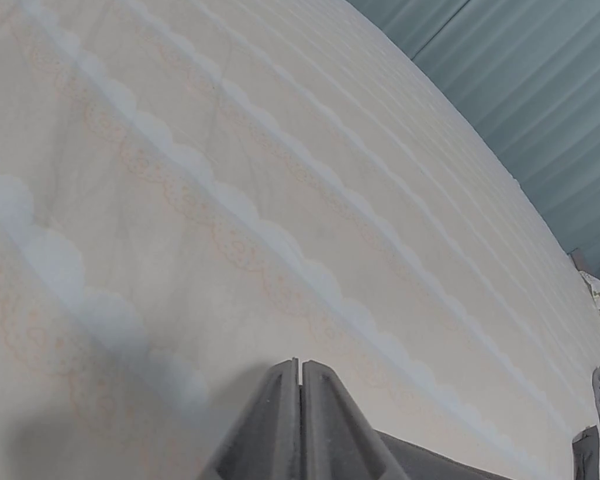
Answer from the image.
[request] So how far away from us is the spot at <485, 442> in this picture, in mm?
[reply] Roughly 164 mm
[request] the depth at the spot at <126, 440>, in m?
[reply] Roughly 0.074 m
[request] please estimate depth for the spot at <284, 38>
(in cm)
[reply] Roughly 29.6 cm
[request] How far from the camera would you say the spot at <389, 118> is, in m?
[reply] Roughly 0.342 m
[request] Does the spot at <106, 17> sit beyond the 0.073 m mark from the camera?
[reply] Yes
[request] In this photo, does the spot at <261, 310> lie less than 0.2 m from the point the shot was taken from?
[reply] Yes
